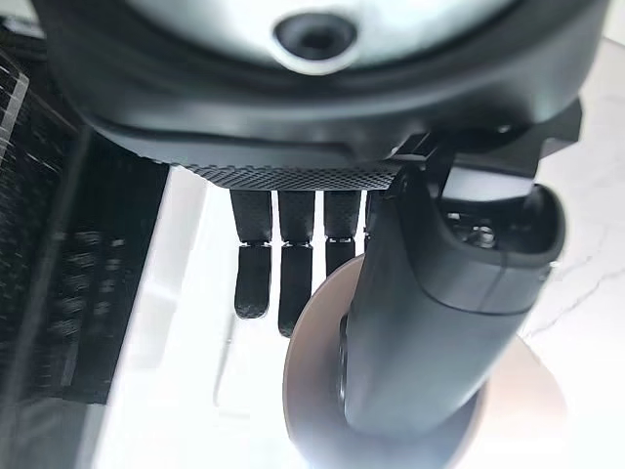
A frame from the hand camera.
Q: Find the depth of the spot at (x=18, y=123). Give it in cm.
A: 32.4 cm from the camera.
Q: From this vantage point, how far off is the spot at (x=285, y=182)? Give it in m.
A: Close to 0.101 m.
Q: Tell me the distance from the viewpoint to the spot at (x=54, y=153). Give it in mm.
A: 330 mm.
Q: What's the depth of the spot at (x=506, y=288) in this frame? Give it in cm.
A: Close to 5.2 cm.
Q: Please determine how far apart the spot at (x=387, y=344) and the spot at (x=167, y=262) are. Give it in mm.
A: Roughly 305 mm.
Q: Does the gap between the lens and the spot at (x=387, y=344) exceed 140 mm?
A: No.
